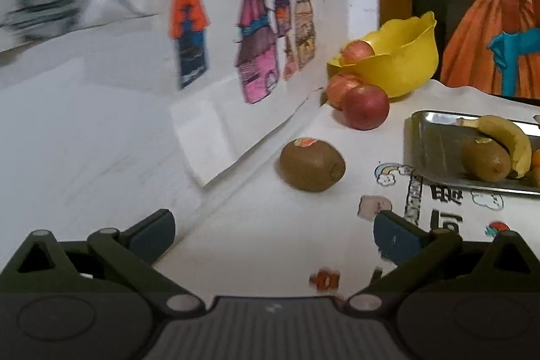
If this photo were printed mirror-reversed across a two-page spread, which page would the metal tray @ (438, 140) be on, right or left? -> Left.
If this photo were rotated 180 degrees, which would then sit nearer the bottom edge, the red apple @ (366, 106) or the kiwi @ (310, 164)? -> The red apple.
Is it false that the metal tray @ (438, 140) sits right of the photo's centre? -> No.
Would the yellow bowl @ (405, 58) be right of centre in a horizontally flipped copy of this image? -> No.
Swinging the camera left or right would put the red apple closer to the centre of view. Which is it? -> Right.
